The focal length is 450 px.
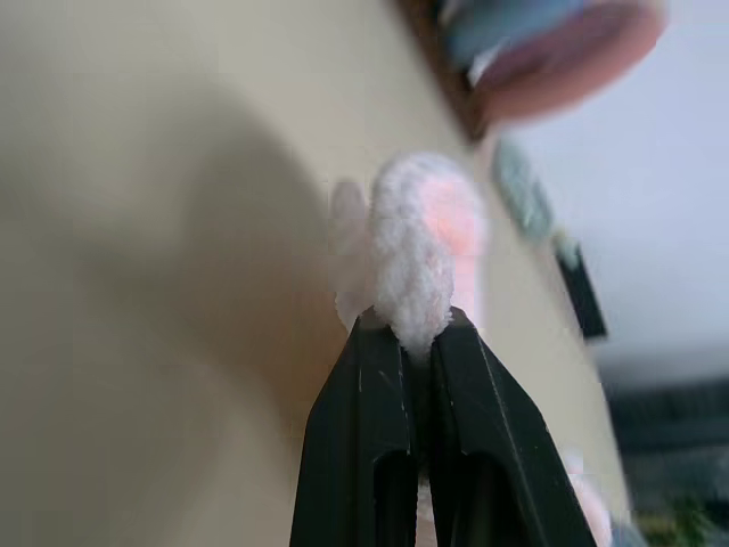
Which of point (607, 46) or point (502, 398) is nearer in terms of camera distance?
point (502, 398)

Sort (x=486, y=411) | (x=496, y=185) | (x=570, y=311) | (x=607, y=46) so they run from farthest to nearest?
(x=570, y=311), (x=496, y=185), (x=607, y=46), (x=486, y=411)

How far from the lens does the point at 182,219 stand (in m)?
0.124

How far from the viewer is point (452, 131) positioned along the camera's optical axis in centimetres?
43.2

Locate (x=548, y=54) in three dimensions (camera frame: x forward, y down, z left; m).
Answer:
(0.435, -0.217, -0.180)

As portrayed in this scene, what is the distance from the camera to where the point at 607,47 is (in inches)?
15.67

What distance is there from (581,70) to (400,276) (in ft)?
1.366

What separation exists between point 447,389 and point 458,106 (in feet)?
1.381

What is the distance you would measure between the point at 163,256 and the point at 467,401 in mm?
87

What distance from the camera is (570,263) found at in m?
0.803

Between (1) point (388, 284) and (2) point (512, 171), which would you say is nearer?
(1) point (388, 284)

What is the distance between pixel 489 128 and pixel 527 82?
5.5 centimetres

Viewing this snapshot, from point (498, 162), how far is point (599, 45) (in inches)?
7.82

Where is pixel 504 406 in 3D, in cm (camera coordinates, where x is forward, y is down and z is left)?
(6.4, 1.9, -2.0)

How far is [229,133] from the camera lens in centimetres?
15.1

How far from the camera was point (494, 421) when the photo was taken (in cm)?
6.2

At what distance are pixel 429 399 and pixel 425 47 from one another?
0.405 m

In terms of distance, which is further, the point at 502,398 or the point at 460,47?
the point at 460,47

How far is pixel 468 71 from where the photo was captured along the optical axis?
0.440 metres

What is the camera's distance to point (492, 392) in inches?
2.56

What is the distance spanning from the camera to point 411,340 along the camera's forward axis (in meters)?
0.072

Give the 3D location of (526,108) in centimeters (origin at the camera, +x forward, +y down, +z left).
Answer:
(43.3, -16.2, -15.7)

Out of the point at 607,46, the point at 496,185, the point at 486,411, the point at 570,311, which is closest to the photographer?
the point at 486,411
